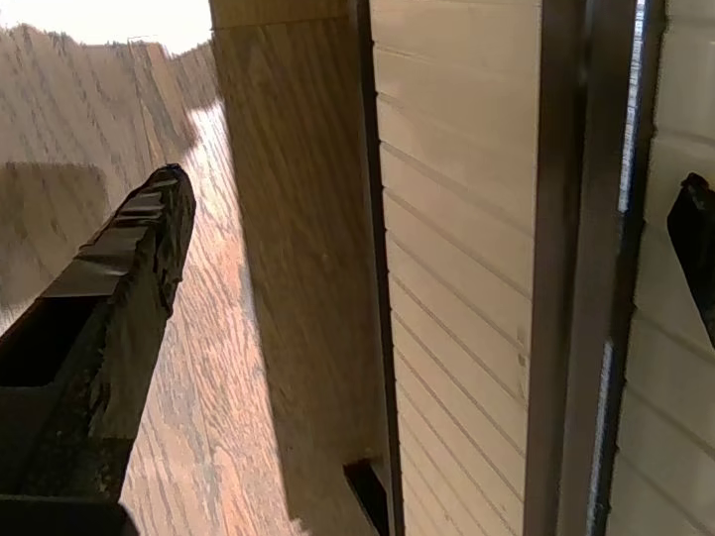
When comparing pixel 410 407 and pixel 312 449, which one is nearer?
pixel 410 407

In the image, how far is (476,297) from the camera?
231 mm

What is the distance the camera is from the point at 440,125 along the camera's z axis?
0.743ft

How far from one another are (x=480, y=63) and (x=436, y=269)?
0.093m

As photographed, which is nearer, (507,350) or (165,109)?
(507,350)

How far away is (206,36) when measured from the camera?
35.0cm

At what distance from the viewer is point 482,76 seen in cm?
19.2

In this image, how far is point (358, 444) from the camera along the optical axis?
509 millimetres

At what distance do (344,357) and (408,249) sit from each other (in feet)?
0.666

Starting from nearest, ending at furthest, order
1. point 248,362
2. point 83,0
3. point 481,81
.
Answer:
1. point 481,81
2. point 83,0
3. point 248,362

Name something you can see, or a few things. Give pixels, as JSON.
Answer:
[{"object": "dark strip", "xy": [581, 172]}]

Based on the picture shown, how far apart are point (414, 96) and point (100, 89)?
190 millimetres

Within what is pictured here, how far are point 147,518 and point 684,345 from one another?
421 millimetres

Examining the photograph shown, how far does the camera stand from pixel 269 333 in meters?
0.440

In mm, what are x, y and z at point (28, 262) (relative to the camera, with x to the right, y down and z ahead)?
(-185, -4, 366)

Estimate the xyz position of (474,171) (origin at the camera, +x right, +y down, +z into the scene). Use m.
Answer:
(0.039, -0.032, 0.211)

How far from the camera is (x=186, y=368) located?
429 millimetres

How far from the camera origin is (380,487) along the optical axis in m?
0.497
